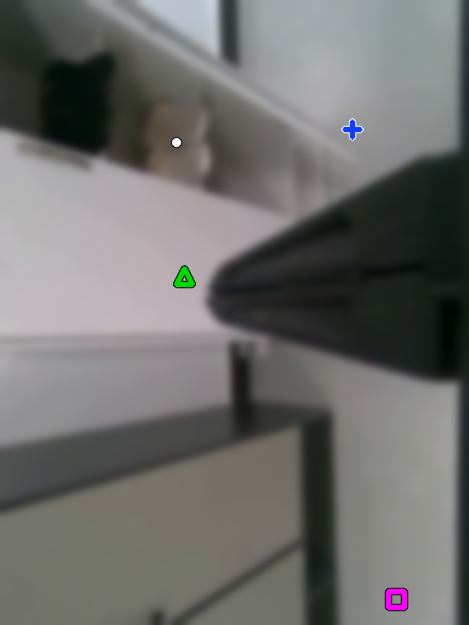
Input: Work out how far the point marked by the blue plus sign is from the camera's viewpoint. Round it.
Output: 40 inches
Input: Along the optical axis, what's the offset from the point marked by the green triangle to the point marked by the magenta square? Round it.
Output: 8 inches
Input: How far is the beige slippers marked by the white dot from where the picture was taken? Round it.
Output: 34 inches
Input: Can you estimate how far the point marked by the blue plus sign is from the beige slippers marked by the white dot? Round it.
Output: 17 inches
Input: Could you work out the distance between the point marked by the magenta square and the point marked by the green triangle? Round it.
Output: 33 inches
